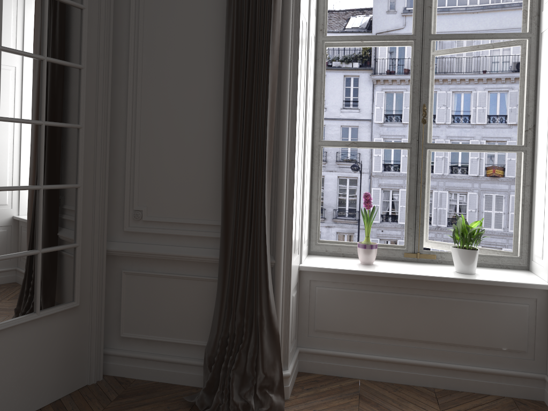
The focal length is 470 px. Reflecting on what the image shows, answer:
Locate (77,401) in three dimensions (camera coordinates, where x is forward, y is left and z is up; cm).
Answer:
(269, 107, -107)

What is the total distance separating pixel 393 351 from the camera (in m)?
3.03

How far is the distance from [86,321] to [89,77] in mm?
1410

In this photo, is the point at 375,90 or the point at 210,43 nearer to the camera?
the point at 210,43

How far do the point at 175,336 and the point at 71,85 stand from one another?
5.16 feet

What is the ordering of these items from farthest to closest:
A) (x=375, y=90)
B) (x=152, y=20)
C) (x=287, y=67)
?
(x=375, y=90) > (x=152, y=20) > (x=287, y=67)

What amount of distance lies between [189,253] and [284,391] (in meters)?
0.92

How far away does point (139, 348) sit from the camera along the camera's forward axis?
2983mm

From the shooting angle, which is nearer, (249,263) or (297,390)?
(249,263)

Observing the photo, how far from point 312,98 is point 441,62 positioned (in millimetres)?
3336

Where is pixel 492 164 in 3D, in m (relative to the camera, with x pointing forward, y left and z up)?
(5.72, -2.64, 0.50)

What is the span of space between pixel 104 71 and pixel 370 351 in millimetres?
2358

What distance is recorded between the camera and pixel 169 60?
9.15ft

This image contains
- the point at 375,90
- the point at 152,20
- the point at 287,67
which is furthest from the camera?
the point at 375,90

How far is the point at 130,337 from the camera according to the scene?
296 cm

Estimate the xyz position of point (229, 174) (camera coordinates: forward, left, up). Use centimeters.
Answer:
(266, 25, 17)

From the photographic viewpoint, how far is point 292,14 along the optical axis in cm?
260

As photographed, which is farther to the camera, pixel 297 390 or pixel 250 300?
pixel 297 390

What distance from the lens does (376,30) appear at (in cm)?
590

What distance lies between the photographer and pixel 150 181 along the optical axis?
2879 mm

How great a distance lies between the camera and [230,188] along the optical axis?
8.74 ft

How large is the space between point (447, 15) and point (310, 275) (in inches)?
169

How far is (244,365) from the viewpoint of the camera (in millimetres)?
2681
